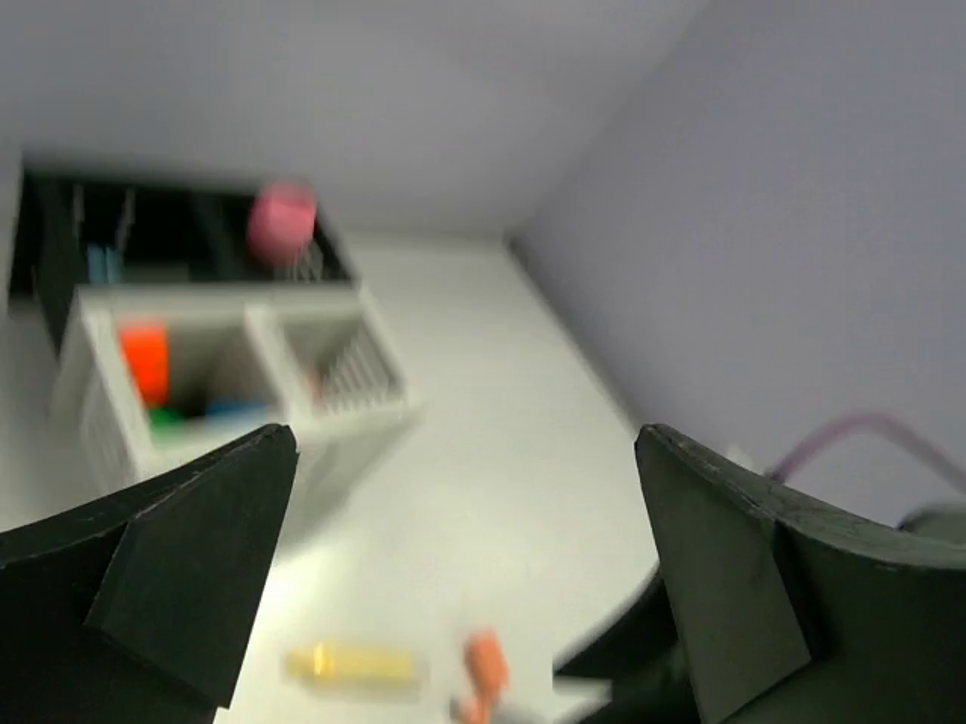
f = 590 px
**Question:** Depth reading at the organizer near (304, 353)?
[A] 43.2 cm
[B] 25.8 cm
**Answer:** A

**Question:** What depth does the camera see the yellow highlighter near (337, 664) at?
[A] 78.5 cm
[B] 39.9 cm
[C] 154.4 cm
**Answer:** B

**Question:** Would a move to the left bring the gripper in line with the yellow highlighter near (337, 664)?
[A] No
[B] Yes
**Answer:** B

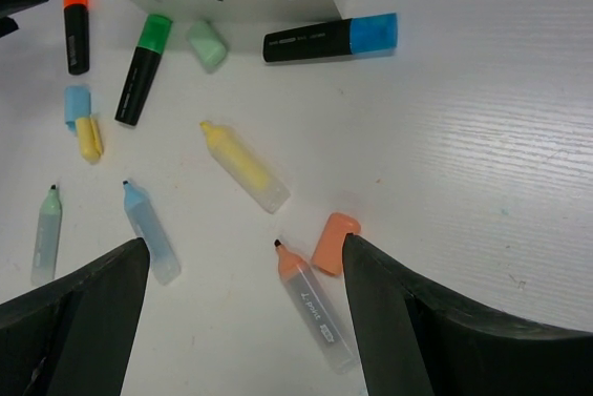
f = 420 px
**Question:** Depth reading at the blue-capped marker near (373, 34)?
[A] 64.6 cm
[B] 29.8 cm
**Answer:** B

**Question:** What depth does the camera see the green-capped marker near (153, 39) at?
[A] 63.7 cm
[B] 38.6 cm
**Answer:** B

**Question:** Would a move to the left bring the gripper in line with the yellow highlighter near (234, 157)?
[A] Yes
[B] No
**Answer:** A

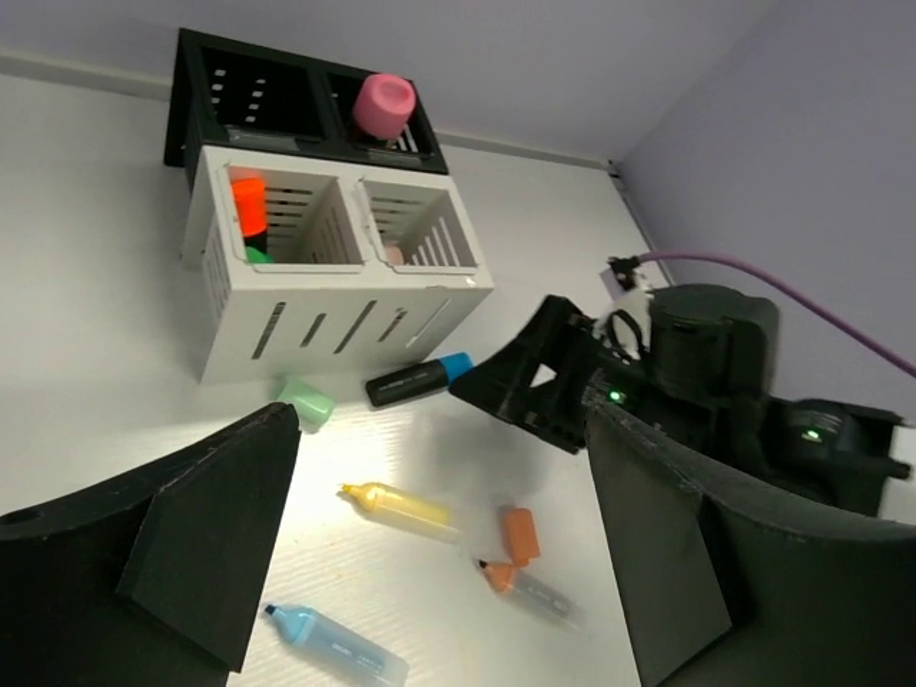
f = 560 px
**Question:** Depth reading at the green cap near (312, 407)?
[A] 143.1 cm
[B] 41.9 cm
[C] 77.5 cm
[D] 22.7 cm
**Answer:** B

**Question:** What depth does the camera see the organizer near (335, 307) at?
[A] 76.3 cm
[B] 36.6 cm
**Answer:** B

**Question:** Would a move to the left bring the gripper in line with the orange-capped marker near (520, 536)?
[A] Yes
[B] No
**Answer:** B

